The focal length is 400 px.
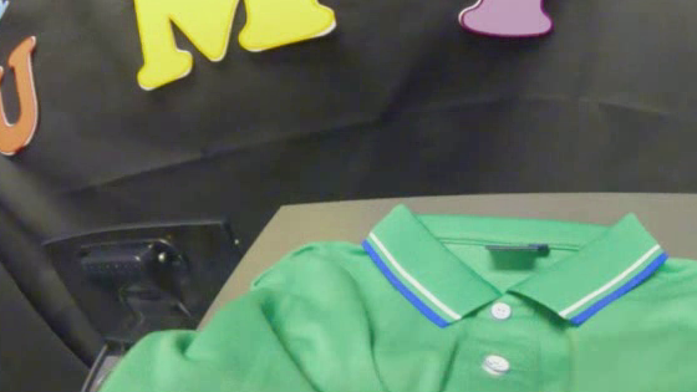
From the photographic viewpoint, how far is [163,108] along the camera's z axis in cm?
67.6

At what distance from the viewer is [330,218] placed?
0.336 m

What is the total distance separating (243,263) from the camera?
0.983 ft

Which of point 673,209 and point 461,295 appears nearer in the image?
point 461,295

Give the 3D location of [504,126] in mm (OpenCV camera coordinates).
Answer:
(242, -136, 607)

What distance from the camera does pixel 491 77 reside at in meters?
0.571

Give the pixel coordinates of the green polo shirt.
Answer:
(659, 361)

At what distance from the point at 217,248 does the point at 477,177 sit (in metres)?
0.453

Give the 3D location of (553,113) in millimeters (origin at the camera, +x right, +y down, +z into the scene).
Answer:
(314, -165, 575)

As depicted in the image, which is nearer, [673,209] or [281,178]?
[673,209]

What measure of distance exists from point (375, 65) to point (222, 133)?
0.964ft

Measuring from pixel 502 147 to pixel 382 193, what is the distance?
0.225 m

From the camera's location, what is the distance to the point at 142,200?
2.598 feet

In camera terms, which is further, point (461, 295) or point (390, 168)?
point (390, 168)

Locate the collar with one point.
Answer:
[522,276]

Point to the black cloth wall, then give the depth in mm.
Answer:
(609, 100), 524 mm

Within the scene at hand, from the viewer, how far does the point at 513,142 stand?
24.27 inches

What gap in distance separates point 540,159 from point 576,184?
90mm

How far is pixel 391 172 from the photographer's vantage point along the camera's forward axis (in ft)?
2.257

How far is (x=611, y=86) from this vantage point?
1.679 ft
